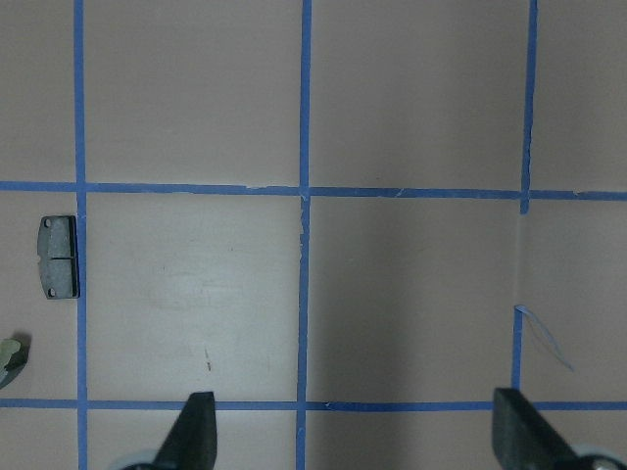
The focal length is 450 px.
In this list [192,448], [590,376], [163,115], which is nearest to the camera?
[192,448]

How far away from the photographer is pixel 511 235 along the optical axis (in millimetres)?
502

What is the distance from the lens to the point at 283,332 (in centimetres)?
50.1

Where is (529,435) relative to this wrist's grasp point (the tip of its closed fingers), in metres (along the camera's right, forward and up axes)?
(0.044, -0.041, 0.005)

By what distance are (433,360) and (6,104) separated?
53.9 centimetres

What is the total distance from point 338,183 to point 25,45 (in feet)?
1.182

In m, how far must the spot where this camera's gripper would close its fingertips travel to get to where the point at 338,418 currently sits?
0.379

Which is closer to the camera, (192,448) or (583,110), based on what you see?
(192,448)

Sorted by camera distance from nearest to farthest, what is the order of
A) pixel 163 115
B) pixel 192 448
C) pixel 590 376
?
pixel 192 448, pixel 163 115, pixel 590 376

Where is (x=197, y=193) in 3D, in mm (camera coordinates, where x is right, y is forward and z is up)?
(-130, 489, 44)

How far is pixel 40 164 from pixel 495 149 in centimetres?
49.0

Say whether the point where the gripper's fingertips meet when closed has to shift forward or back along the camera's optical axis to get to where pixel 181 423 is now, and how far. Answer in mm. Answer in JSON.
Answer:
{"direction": "back", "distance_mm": 37}

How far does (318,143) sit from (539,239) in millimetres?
266

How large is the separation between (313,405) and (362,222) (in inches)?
8.35

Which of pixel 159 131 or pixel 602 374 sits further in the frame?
pixel 602 374

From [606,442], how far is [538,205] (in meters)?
0.288

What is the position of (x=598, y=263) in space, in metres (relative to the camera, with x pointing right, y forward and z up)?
(0.314, 0.507, -0.033)

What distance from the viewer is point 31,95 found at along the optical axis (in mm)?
477

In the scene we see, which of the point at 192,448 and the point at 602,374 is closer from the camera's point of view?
the point at 192,448

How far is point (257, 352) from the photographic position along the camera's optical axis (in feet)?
1.646

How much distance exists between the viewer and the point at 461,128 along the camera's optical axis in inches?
19.42

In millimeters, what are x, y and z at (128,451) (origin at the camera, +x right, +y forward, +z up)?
(-211, 504, -243)

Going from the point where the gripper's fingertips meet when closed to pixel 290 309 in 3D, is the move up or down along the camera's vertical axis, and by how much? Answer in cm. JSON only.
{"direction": "down", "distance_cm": 2.5}

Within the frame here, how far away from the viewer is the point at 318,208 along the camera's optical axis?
1.621ft

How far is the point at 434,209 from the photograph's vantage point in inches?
19.60

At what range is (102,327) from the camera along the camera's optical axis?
49.5cm

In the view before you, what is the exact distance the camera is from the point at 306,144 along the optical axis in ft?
1.606
